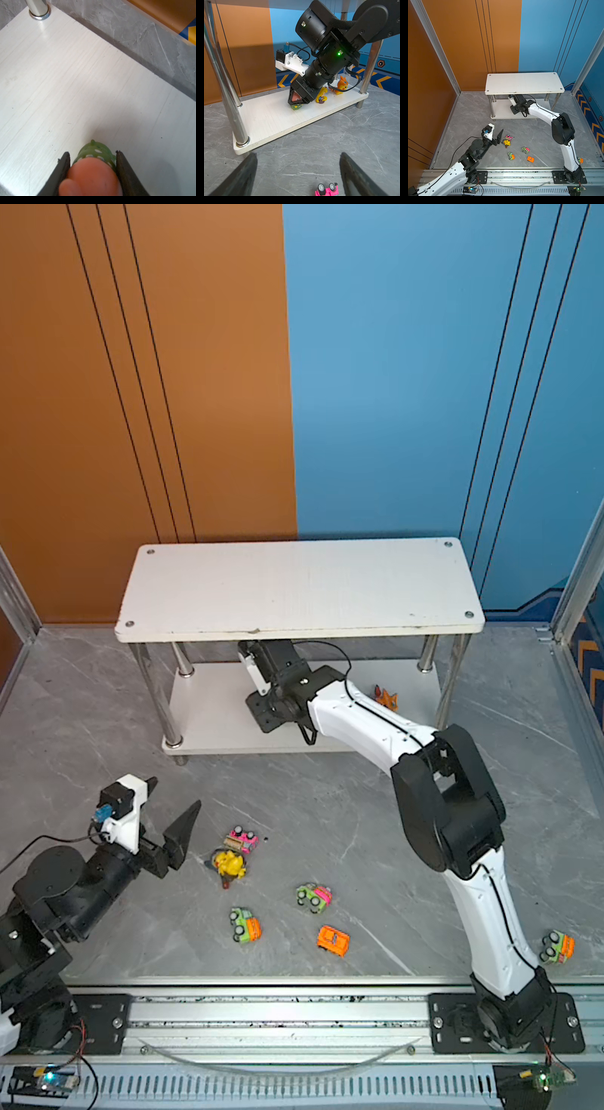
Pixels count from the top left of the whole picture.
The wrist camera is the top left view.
tool tip to the pink-and-green figurine @ (x=93, y=175) (inches): 1
